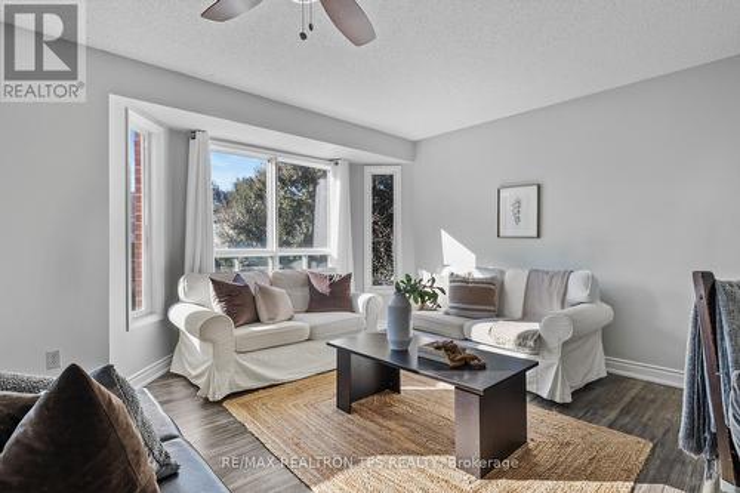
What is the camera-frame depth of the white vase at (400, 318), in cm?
259.4
